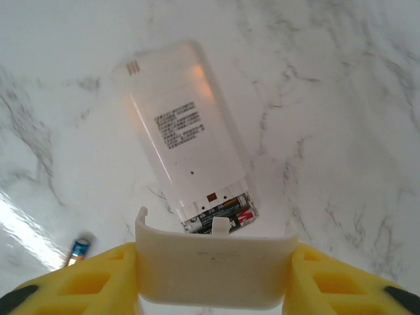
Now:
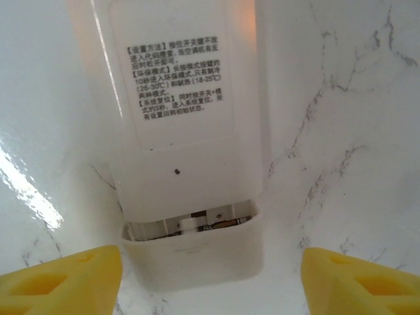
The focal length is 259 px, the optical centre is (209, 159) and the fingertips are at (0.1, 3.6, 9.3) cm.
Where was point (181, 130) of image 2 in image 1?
[188, 150]
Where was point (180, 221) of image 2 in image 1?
[203, 204]
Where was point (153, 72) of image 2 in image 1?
[168, 125]
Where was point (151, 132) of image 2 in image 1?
[173, 154]
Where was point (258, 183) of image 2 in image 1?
[241, 170]
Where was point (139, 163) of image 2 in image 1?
[171, 172]
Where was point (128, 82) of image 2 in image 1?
[157, 133]
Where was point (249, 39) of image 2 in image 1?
[209, 98]
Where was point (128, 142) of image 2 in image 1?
[163, 163]
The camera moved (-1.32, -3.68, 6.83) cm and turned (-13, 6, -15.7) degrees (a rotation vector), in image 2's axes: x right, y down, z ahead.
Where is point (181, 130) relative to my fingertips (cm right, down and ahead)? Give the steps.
Same point in image 1: (188, 150)
Lens distortion: small
With the camera's turn undone = (188, 150) rotated by (13, -6, 15.7) degrees = (171, 80)
Shift in y = 80 - 130 = -50 px
Pixels from centre = 80 - 159 = -79 px
Depth = (focal length × move down - pixels from centre × move ahead) / shift = (259 × (-3.68) - (-79) × 6.83) / (-50) = (-953.12 - (-539.57)) / (-50) = -413.55 / (-50) = 8.3 cm
Right of the camera = (x - centre x) × depth / focal length = (181 - 209) × 8.3 / 259 = -0.9 cm
Down from the camera = (y - centre y) × depth / focal length = (130 - 159) × 8.3 / 259 = -0.9 cm
From the fingertips = (right, down, depth) - fingertips = (-0.9, -0.9, 8.3) - (0.1, 3.6, 9.3) = (-1.0, -4.5, -1.0) cm
Is that point where the fingertips would close? no
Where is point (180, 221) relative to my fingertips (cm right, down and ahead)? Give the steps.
Same point in image 1: (203, 204)
Lens distortion: small
With the camera's turn undone = (203, 204) rotated by (13, -6, 15.7) degrees = (172, 139)
Shift in y = 139 - 221 = -82 px
Pixels from centre = 139 - 159 = -20 px
Depth = (focal length × move down - pixels from centre × move ahead) / shift = (259 × (-3.68) - (-20) × 6.83) / (-82) = (-953.12 - (-136.6)) / (-82) = -816.52 / (-82) = 10.0 cm
Right of the camera = (x - centre x) × depth / focal length = (180 - 209) × 10.0 / 259 = -1.1 cm
Down from the camera = (y - centre y) × depth / focal length = (221 - 159) × 10.0 / 259 = 2.4 cm
From the fingertips = (right, down, depth) - fingertips = (-1.1, 2.4, 10.0) - (0.1, 3.6, 9.3) = (-1.2, -1.2, 0.7) cm
Is that point where the fingertips would close? maybe
